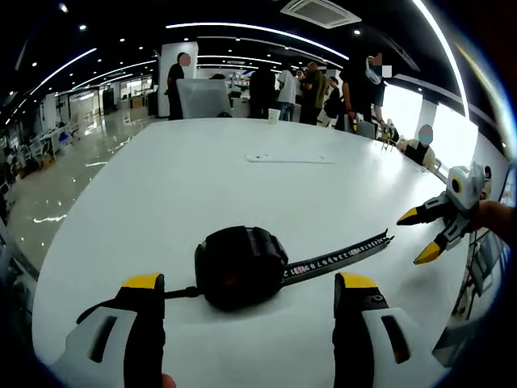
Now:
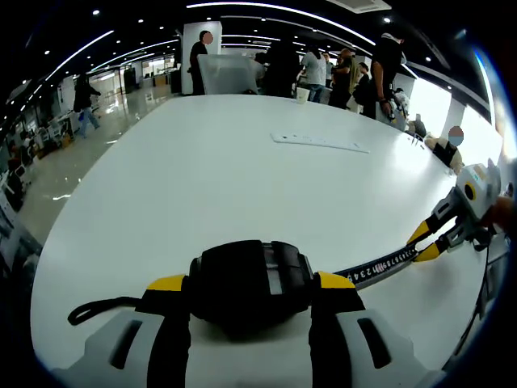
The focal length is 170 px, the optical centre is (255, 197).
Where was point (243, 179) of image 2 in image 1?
[225, 196]
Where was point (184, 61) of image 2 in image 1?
[161, 82]
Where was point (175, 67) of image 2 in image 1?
[152, 89]
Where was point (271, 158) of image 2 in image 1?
[248, 176]
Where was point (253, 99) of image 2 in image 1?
[227, 122]
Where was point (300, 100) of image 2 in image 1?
[271, 120]
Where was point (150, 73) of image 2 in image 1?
[128, 95]
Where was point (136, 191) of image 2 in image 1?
[131, 209]
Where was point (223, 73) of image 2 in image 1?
[198, 94]
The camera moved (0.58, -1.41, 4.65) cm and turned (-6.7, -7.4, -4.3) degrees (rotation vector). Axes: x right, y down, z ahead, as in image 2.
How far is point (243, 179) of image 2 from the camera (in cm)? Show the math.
Match in image 1: (225, 196)
Lens distortion: small
Corrected for the turn = (225, 196) rotated by (6.7, 7.4, 4.3) degrees = (248, 175)
Shift in x = 248 − 243 = 5 px, too small to triangulate
Depth by eye ≈ 27.7 cm
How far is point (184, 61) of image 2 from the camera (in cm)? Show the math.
Match in image 1: (161, 82)
Lens distortion: too large to triangulate
Depth by eye ≈ 316.2 cm
